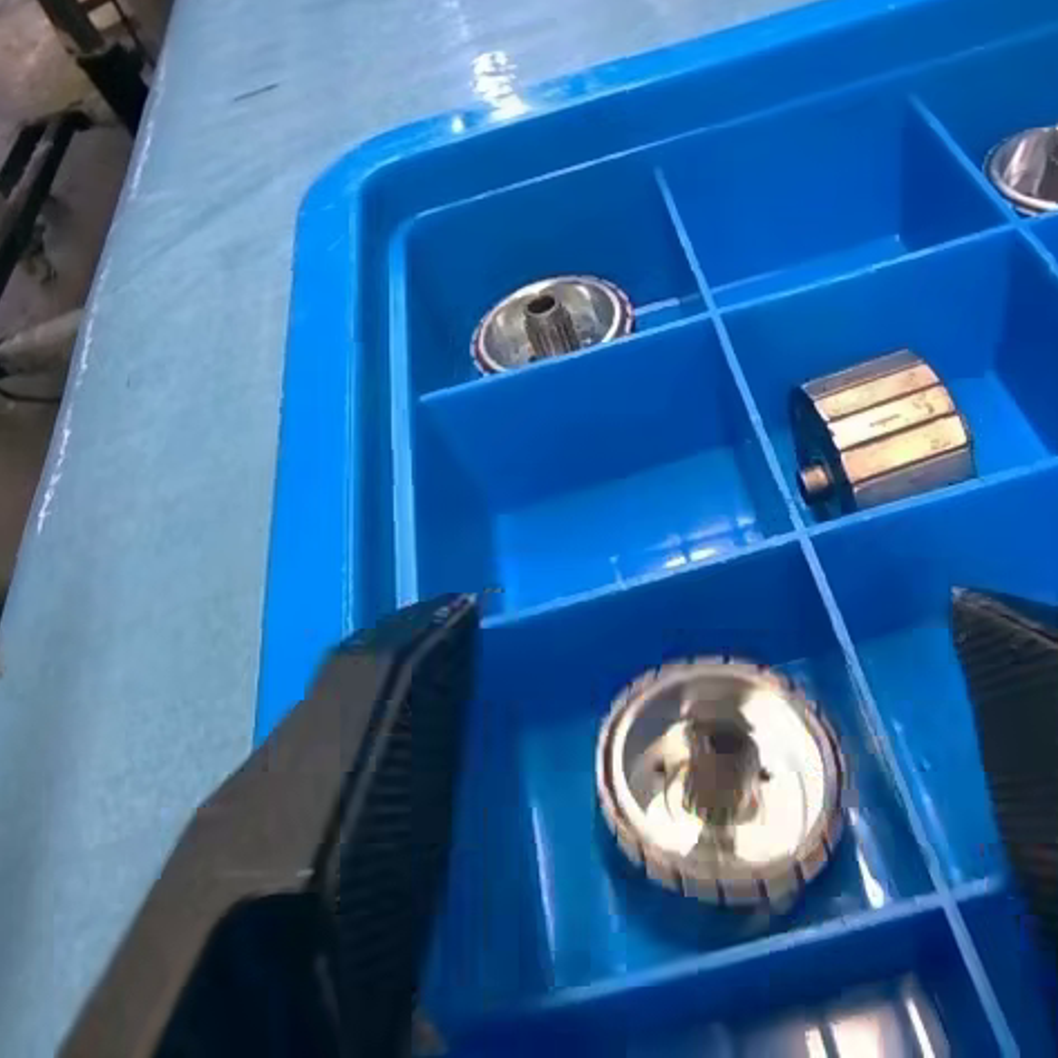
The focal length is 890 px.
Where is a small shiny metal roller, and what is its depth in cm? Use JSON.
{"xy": [564, 314], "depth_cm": 17.8}
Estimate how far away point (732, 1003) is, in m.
0.105
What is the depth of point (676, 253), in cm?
18.2
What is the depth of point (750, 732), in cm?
12.3
